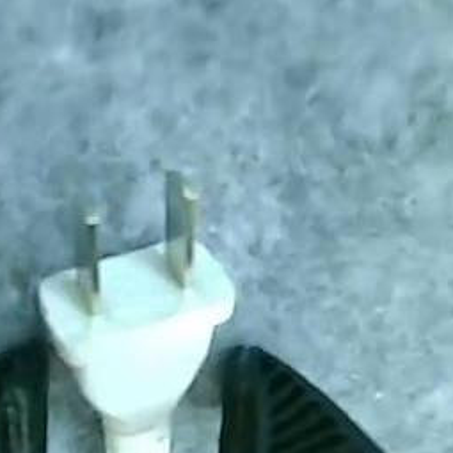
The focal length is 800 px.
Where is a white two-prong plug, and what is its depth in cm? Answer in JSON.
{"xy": [134, 317], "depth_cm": 10.2}
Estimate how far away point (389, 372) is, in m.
0.118
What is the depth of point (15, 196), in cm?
10.8
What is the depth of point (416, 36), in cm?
9.7
